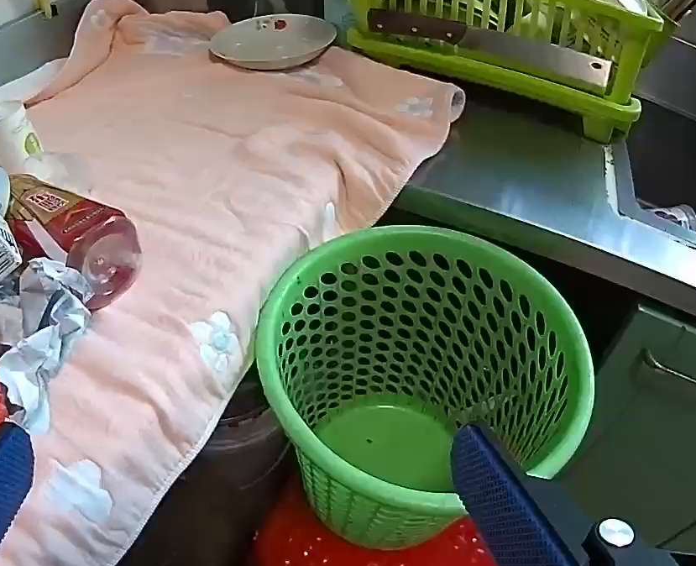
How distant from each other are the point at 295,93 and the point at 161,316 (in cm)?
36.2

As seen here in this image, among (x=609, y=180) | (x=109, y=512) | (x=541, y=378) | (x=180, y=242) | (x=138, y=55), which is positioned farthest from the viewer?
(x=138, y=55)

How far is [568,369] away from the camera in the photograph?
400 millimetres

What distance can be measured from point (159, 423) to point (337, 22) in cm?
63.7

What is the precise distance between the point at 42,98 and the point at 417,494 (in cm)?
66.2

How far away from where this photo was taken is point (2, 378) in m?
0.241

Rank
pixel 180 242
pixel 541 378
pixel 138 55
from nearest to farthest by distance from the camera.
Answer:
pixel 180 242 → pixel 541 378 → pixel 138 55

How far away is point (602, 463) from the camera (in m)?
0.625

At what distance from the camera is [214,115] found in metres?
0.555

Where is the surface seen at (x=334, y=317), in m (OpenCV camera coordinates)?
(-0.013, 0.033, 0.500)

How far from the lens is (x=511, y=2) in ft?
1.734

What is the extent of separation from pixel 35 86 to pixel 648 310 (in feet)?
2.608

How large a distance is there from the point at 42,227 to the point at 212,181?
183 mm

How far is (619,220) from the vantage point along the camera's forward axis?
478mm

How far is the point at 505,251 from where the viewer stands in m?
0.470

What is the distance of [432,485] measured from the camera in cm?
55.7

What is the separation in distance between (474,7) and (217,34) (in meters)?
0.381

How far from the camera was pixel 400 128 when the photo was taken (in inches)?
20.90

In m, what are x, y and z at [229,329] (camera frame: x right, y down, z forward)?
(-0.083, 0.033, 0.357)

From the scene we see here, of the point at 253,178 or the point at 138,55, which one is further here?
the point at 138,55

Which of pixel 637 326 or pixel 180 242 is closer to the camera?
pixel 180 242

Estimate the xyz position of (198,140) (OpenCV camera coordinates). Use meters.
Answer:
(-0.153, -0.150, 0.512)

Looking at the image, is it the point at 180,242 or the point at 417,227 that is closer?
the point at 180,242
